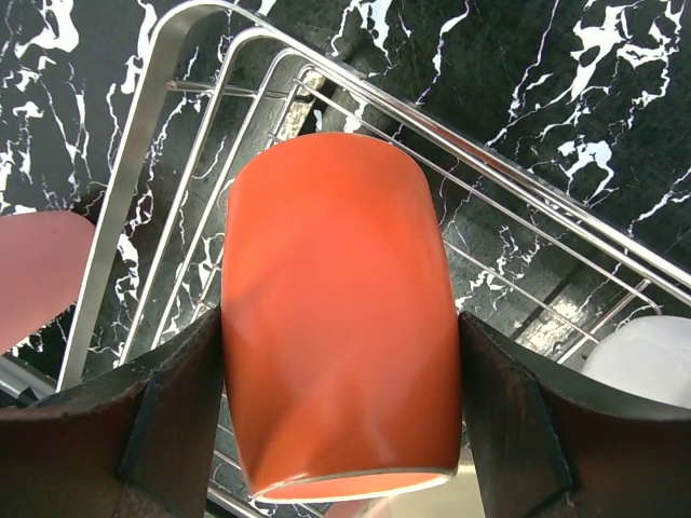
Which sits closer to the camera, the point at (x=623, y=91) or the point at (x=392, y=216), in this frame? point at (x=392, y=216)
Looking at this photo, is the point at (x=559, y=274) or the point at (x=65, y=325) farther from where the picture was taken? point at (x=65, y=325)
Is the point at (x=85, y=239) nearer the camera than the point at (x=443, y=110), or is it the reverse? point at (x=443, y=110)
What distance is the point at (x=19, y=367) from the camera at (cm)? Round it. 38
